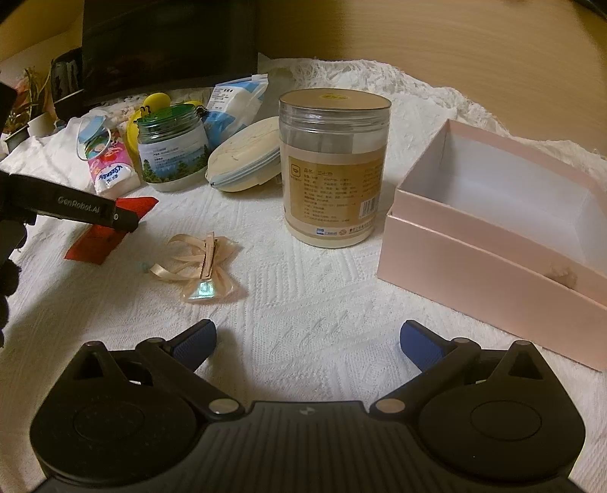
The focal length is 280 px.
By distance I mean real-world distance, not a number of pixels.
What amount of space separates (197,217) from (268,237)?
73mm

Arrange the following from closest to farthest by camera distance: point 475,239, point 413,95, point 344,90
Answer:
1. point 475,239
2. point 344,90
3. point 413,95

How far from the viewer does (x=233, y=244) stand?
20.6cm

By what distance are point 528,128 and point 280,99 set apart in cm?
32.0

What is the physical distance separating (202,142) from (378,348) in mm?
255

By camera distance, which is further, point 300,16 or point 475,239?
point 300,16

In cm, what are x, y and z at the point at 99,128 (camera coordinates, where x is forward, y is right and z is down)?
(26.1, -26.7, -16.2)

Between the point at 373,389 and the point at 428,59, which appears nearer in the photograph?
the point at 373,389

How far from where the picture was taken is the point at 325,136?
152 millimetres

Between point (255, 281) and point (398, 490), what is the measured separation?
156 mm

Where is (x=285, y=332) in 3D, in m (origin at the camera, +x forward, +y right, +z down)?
(0.150, -0.012, 0.042)

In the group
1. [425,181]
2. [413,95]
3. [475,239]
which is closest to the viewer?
[475,239]

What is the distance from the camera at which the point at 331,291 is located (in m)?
0.172

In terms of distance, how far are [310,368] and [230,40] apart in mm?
366

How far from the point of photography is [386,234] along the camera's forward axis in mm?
156

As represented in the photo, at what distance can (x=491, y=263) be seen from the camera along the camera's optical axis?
4.89 inches

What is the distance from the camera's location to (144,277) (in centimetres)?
17.9

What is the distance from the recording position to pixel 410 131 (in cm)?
29.9

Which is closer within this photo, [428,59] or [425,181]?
[425,181]

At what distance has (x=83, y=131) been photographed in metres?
0.248

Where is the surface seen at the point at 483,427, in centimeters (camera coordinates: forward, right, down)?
(4.2, 3.7, 3.6)

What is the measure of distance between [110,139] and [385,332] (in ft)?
1.203

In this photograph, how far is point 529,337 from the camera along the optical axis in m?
0.130
